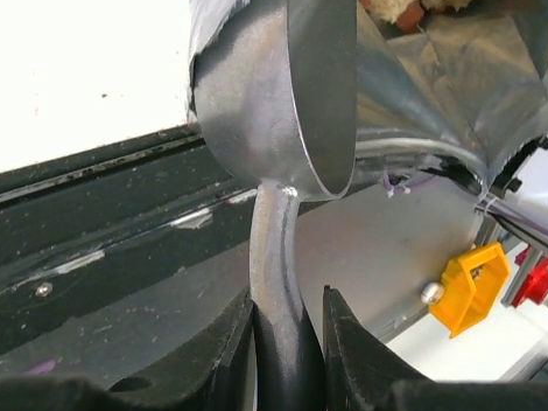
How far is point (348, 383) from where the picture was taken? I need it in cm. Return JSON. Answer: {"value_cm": 7.1}
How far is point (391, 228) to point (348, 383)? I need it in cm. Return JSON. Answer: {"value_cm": 60.0}
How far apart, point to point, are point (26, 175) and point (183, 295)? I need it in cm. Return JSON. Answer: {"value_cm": 19.7}
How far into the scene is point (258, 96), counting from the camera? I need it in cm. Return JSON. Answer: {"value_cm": 12.4}
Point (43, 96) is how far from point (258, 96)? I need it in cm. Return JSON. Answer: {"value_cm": 21.4}
